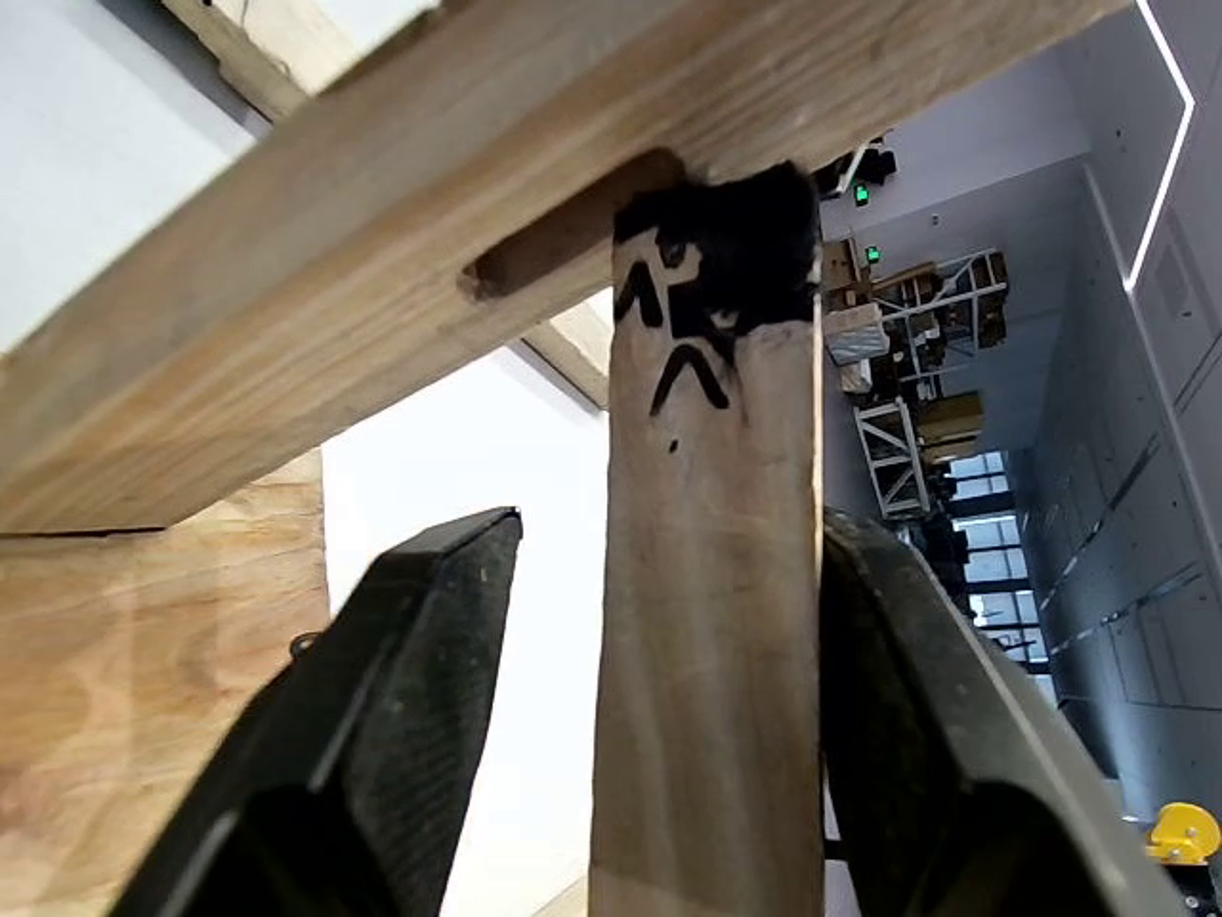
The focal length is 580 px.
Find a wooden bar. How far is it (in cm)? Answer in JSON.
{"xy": [707, 746], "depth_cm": 7.1}
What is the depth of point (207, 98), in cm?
16.2
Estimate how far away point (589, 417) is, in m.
0.302
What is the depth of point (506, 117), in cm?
6.5
